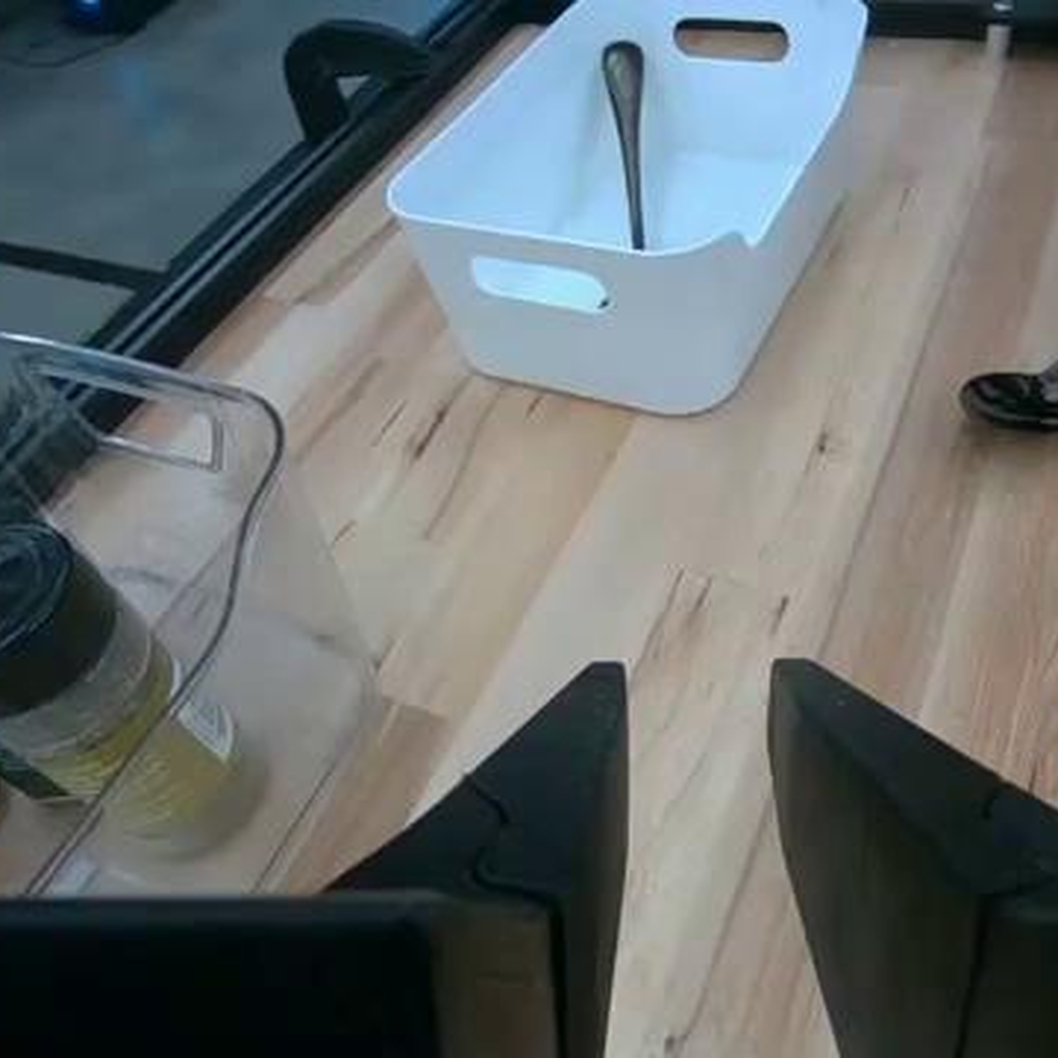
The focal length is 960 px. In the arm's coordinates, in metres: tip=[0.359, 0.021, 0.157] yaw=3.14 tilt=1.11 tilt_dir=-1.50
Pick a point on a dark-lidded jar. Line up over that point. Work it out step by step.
Dark-lidded jar: pixel (24, 642)
Going straight down, the gripper lands: below the picture
Offset right in the picture ≈ -0.154 m
Offset up in the picture ≈ 0.067 m
Picture right, in the arm's axes = (cos(yaw), sin(yaw)) = (cos(3.14), sin(3.14)) = (-1.000, 0.002)
Picture up, in the arm's axes = (-sin(yaw), cos(yaw)) = (-0.002, -1.000)
Move = offset right * picture right + offset up * picture up = -0.154 * (-1.000, 0.002) + 0.067 * (-0.002, -1.000) = (0.154, -0.067) m
Goal = tip + move = (0.359, 0.021) + (0.154, -0.067) = (0.513, -0.046) m
Length of the move = sqrt(0.154^2 + (-0.067)^2) = 0.168 m
Lined up before the move (within 0.02 m)? 0.168 >= 0.02, so no
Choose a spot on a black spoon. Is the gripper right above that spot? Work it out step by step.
Black spoon: pixel (1012, 398)
Going straight down, the gripper lands: below the picture
Offset right in the picture ≈ 0.109 m
Offset up in the picture ≈ 0.205 m
Picture right, in the arm's axes = (cos(yaw), sin(yaw)) = (cos(3.14), sin(3.14)) = (-1.000, 0.002)
Picture up, in the arm's axes = (-sin(yaw), cos(yaw)) = (-0.002, -1.000)
Move = offset right * picture right + offset up * picture up = 0.109 * (-1.000, 0.002) + 0.205 * (-0.002, -1.000) = (-0.109, -0.205) m
Goal = tip + move = (0.359, 0.021) + (-0.109, -0.205) = (0.250, -0.184) m
Length of the move = sqrt((-0.109)^2 + (-0.205)^2) = 0.232 m
Lined up (within 0.02 m)? 0.232 >= 0.02, so no
